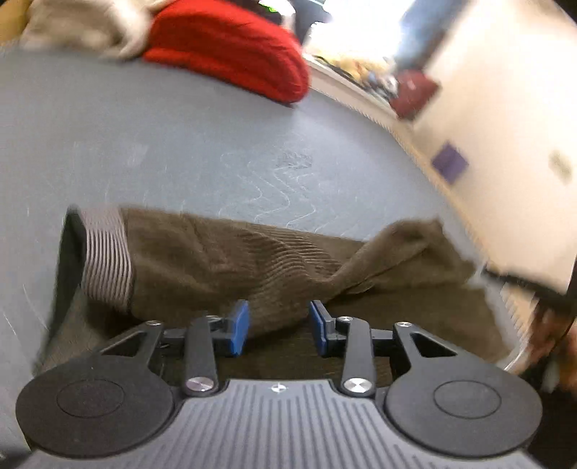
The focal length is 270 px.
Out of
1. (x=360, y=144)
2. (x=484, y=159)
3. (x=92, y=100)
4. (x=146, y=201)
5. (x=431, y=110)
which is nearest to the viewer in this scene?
(x=146, y=201)

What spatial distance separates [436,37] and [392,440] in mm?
2442

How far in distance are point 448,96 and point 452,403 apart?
2.19 metres

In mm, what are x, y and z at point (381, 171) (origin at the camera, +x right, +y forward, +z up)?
(362, 919, 255)

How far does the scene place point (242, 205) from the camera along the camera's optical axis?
42.9cm

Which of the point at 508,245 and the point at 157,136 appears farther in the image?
the point at 508,245

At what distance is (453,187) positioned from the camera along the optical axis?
1565mm

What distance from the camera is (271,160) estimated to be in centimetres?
56.8

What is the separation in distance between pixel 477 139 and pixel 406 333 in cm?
197.2

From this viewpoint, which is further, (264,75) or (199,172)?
(264,75)

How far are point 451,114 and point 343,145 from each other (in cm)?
134.7

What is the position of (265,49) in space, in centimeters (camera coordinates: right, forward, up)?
(-5.7, 68.9, 60.2)

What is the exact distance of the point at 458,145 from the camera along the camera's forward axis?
1.50 m

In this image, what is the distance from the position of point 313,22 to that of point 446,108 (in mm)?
1348

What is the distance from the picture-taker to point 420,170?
4.345 feet

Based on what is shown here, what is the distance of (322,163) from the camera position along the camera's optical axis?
688 mm

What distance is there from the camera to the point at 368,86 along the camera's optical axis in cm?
150.3

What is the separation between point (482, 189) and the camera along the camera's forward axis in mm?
1363

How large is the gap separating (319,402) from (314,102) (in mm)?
1242

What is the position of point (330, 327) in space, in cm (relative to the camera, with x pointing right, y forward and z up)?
(1.9, 10.3, -3.5)

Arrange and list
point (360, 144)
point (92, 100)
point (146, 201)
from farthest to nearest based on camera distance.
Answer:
point (360, 144) > point (92, 100) > point (146, 201)

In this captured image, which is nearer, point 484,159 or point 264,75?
point 264,75

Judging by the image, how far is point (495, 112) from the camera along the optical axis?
48.59 inches
